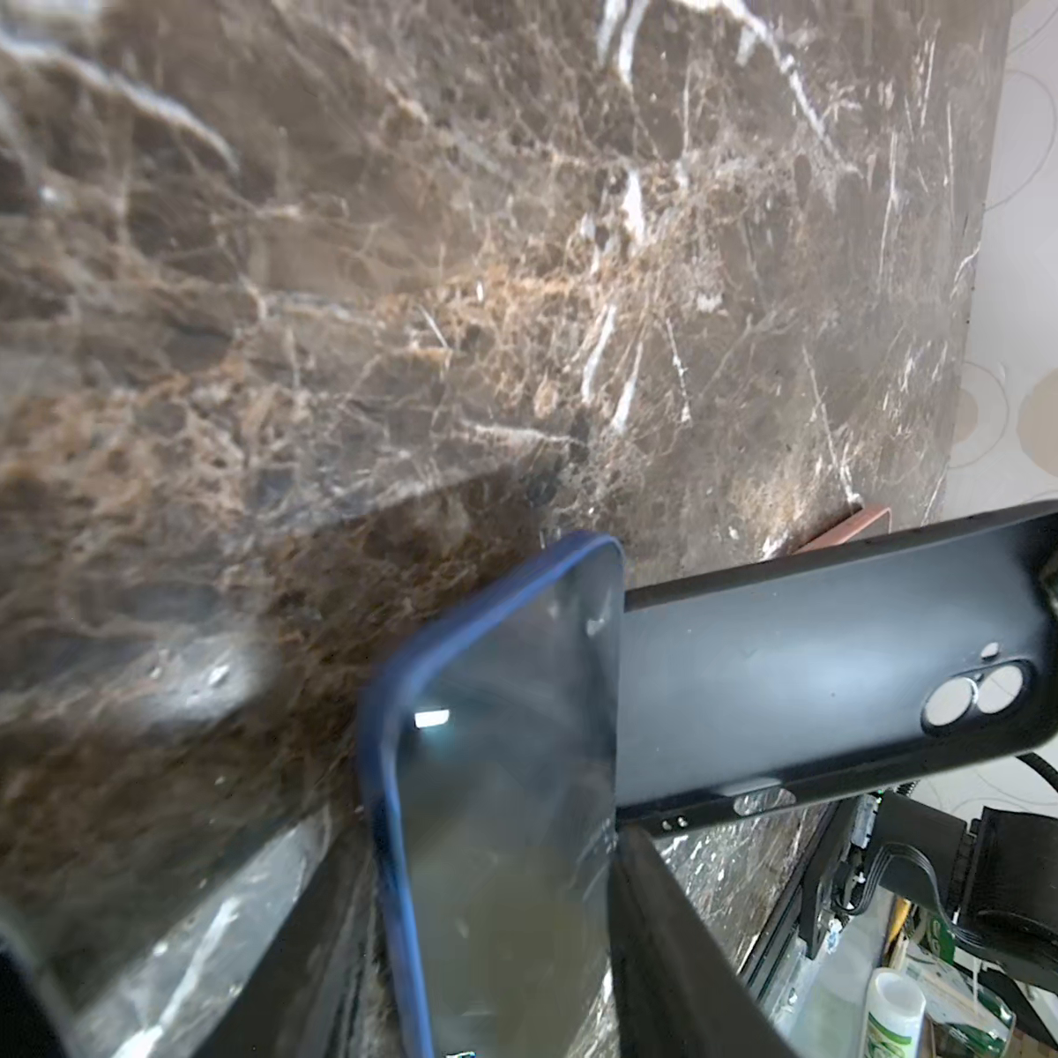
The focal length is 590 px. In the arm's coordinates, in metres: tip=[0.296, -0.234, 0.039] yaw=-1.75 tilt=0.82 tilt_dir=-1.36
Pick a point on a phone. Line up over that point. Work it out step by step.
Phone: pixel (502, 778)
Spot straight below the gripper: (439, 837)
Offset right in the picture ≈ 0.016 m
Offset up in the picture ≈ 0.004 m
Picture right, in the arm's axes = (cos(yaw), sin(yaw)) = (cos(-1.75), sin(-1.75)) = (-0.178, -0.984)
Picture up, in the arm's axes = (-sin(yaw), cos(yaw)) = (0.984, -0.178)
Move = offset right × picture right + offset up × picture up = 0.016 × (-0.178, -0.984) + 0.004 × (0.984, -0.178) = (0.001, -0.016) m
New position = tip + move = (0.296, -0.234) + (0.001, -0.016) = (0.297, -0.250) m
Length of the move = √(0.001² + (-0.016)²) = 0.016 m
Lined up to begin with (within 0.02 m)? 0.016 < 0.02, so yes
